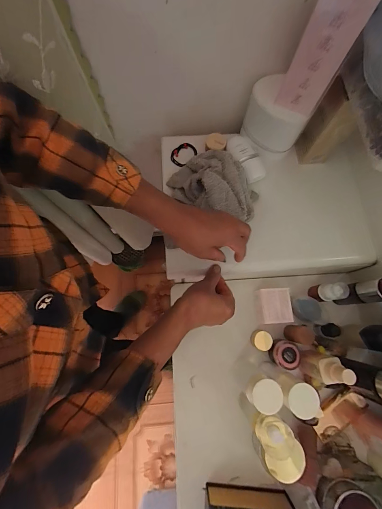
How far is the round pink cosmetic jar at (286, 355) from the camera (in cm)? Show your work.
Opposite edges: (269, 355), (300, 355)
Physical size ≈ 5.7 cm
Size in the image = 300 − 269 = 31 px
Focal length ≈ 260 px
Depth = focal length × physical size / size in the image = 260 × 5.7 / 31 = 47.8 cm
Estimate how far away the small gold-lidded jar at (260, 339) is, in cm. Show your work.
Opposite edges: (250, 340), (273, 340)
Physical size ≈ 4.2 cm
Size in the image = 273 − 250 = 23 px
Depth = focal length × physical size / size in the image = 260 × 4.2 / 23 = 47.5 cm
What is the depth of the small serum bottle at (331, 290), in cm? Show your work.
Opposite edges: (307, 294), (350, 290)
Physical size ≈ 8.1 cm
Size in the image = √((350 − 307)² + (294 − 290)²) = 43 px
Depth = focal length × physical size / size in the image = 260 × 8.1 / 43 = 49.0 cm
